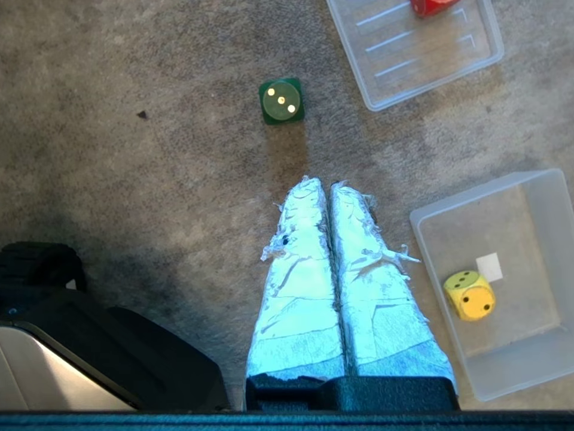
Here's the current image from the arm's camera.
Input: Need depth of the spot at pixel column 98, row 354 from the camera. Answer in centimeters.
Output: 33.7 cm.
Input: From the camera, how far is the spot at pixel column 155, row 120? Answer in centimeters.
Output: 50.9 cm.
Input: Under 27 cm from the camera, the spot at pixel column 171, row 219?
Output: No.
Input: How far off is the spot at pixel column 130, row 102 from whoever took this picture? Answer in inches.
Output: 19.9 in.
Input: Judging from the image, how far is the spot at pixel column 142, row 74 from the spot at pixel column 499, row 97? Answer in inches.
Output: 18.3 in.
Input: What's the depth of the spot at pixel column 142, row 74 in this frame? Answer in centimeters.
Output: 49.9 cm.
